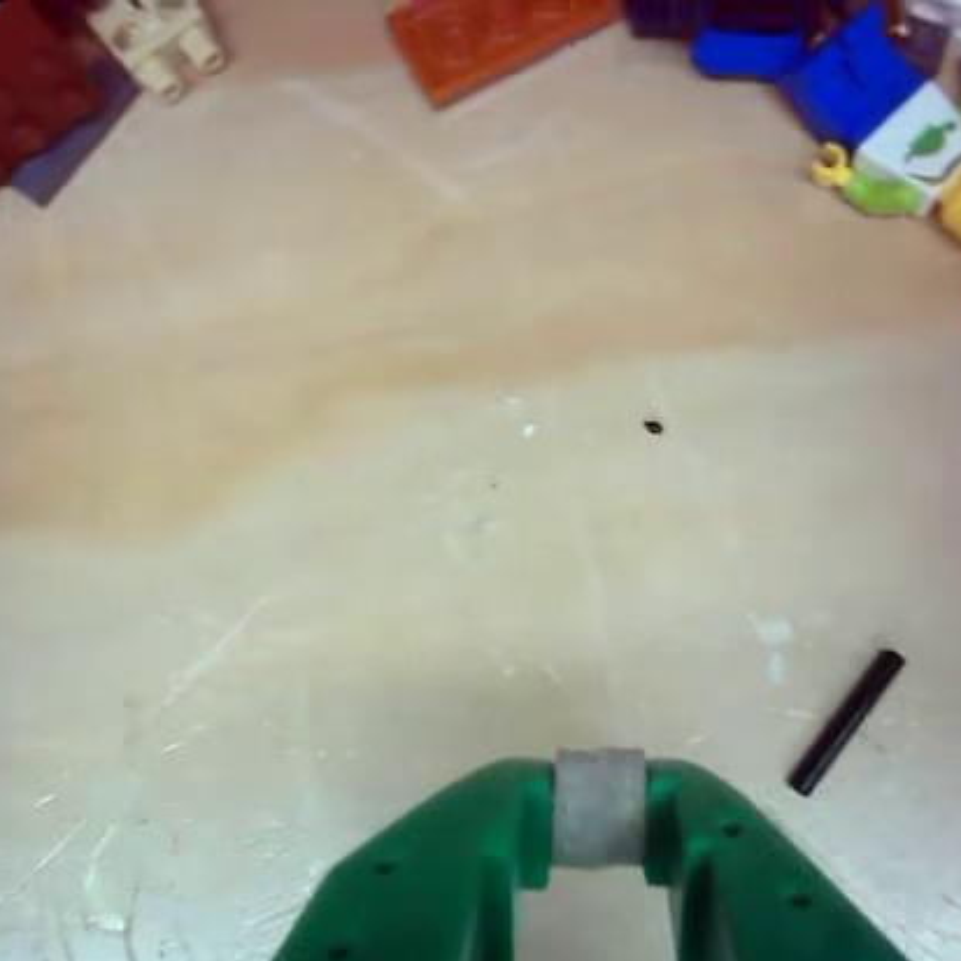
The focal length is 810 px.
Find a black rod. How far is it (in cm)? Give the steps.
Pixel: (845, 720)
Opposite edges: (796, 789), (895, 651)
Size in pixels = √((895 − 796)² + (789 − 651)²) = 170 px
Real size ≈ 3.7 cm
Depth = focal length × real size / size in pixels = 810 × 3.7 / 170 = 17.6 cm
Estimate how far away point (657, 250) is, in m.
0.190
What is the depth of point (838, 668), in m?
0.177
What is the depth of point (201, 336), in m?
0.192
